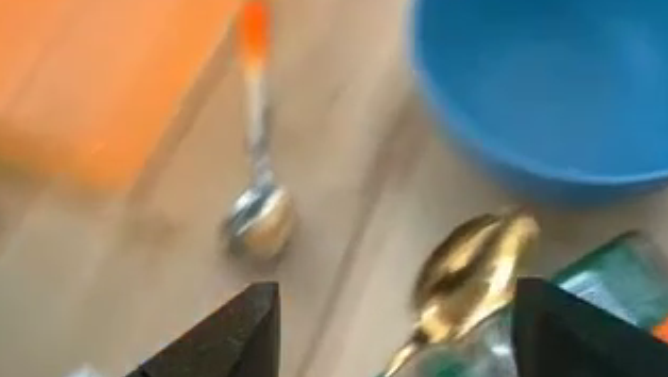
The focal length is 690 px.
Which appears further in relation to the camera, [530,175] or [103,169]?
[103,169]

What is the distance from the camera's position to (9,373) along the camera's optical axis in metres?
0.32

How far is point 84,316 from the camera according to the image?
12.79 inches

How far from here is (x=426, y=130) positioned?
35.7 cm

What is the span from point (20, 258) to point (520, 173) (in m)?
0.24

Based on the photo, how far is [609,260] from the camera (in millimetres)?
272

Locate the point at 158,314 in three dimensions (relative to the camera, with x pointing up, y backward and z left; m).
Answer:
(-0.059, -0.323, 0.082)

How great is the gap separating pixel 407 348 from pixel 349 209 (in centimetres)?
7.3

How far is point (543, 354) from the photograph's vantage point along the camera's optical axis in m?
0.09

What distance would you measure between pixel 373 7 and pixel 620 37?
0.14 metres

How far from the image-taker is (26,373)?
1.032 feet

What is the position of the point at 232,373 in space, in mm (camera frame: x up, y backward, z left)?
(-20, -74, 11)

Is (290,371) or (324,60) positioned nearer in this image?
(290,371)

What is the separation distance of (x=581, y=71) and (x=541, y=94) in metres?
0.03

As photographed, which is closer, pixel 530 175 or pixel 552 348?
pixel 552 348

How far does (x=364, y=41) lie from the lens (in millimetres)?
386

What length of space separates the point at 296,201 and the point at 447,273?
3.48 inches

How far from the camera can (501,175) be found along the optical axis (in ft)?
0.94

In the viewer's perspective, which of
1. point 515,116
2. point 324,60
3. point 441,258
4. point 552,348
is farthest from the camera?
point 324,60

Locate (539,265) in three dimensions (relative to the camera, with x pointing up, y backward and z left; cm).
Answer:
(-3.5, -31.7, -9.5)

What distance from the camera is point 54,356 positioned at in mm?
317

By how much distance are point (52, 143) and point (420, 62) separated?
162 mm

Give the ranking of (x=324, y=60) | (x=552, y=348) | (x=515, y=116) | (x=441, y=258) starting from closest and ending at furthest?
(x=552, y=348)
(x=441, y=258)
(x=515, y=116)
(x=324, y=60)
